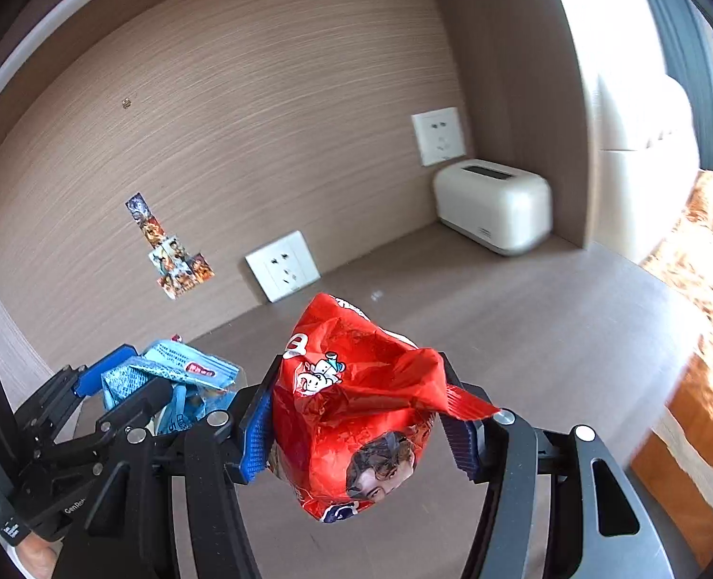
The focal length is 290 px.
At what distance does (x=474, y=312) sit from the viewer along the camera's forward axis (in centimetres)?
29.8

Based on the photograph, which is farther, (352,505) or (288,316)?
(288,316)

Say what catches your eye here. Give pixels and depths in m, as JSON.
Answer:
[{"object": "cream toaster", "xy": [495, 204], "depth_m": 0.316}, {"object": "white socket", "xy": [283, 266], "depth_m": 0.410}, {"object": "red wrapper", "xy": [357, 406], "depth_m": 0.082}]

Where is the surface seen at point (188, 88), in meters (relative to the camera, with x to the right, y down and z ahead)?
(-0.208, -0.247, 0.252)

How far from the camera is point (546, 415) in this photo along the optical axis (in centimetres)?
18.4

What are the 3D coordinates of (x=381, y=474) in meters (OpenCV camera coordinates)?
(0.008, 0.062, 0.084)

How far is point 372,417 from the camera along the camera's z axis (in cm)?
8.2

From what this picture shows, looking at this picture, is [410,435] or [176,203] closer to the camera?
[410,435]

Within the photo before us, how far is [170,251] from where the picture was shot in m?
0.34

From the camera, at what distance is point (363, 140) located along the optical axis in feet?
1.21

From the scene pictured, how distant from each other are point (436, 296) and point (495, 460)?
281 mm

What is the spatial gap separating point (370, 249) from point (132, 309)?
395 mm

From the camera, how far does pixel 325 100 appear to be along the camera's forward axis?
0.32m

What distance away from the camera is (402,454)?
0.09 m

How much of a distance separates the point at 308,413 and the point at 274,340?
11.69 inches

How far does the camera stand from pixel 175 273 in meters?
0.36

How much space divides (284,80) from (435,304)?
1.105 ft

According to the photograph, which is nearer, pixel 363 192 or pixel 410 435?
pixel 410 435
